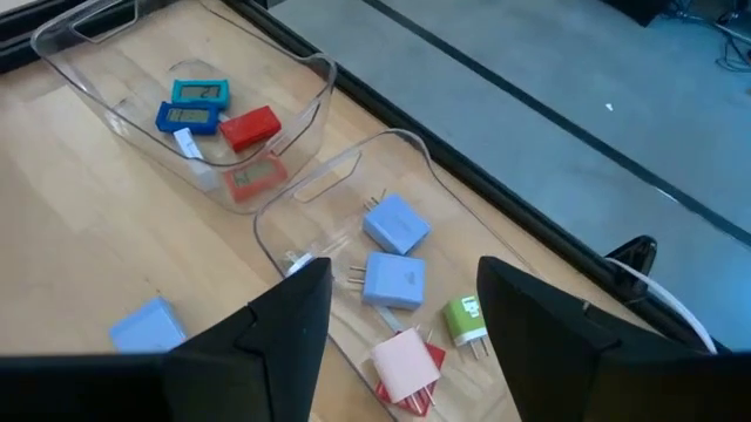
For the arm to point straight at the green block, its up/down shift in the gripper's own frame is 16 centimetres down.
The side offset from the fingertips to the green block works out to 7 centimetres right.
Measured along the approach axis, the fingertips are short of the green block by 20 centimetres.
